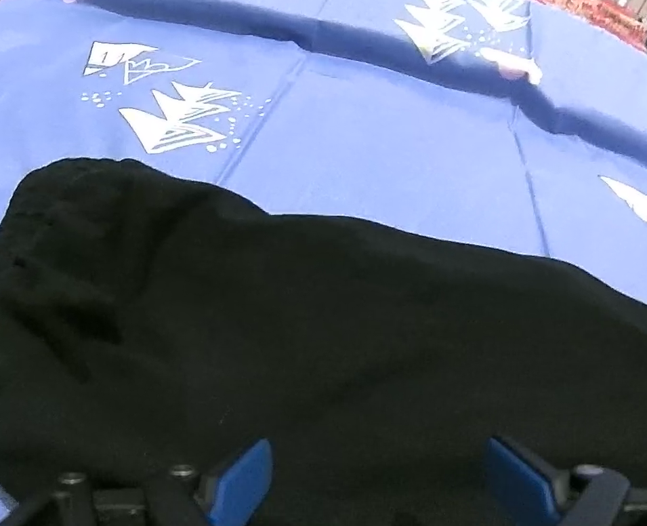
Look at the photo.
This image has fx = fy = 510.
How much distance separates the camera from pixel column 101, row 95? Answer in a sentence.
Pixel column 101, row 95 lies at roughly 15.7 in from the camera.

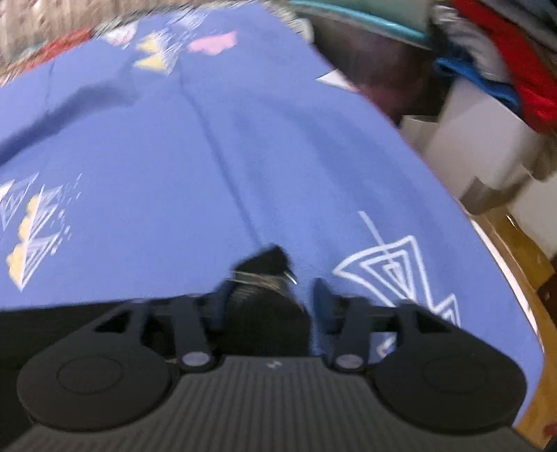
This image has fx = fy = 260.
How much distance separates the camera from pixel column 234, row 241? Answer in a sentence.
Pixel column 234, row 241 lies at roughly 7.4 in from the camera.

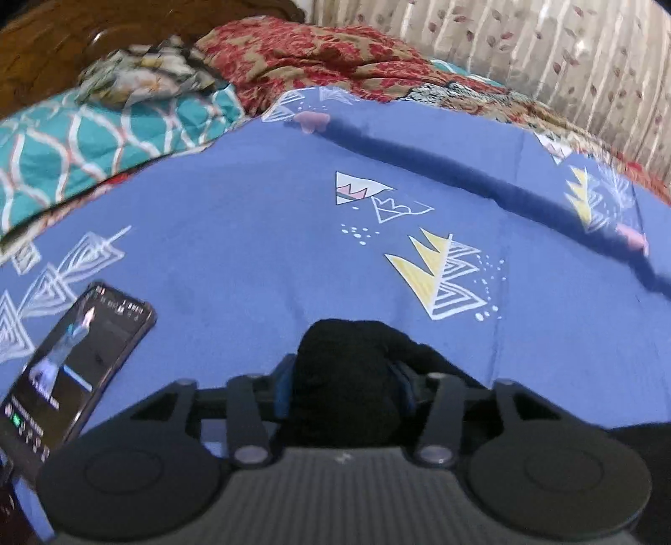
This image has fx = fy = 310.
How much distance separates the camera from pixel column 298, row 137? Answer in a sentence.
Pixel column 298, row 137 lies at roughly 19.1 in from the camera.

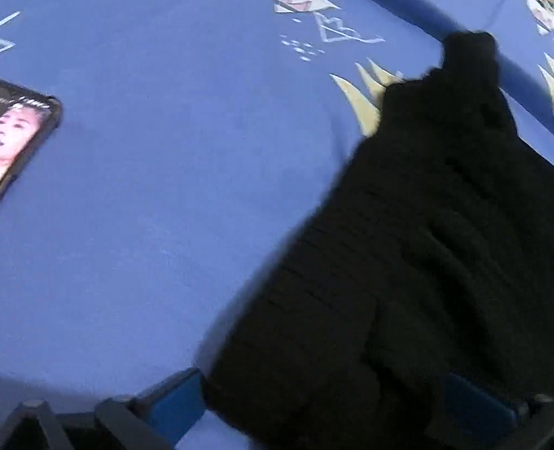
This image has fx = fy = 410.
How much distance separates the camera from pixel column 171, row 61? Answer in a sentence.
Pixel column 171, row 61 lies at roughly 10.1 in from the camera.

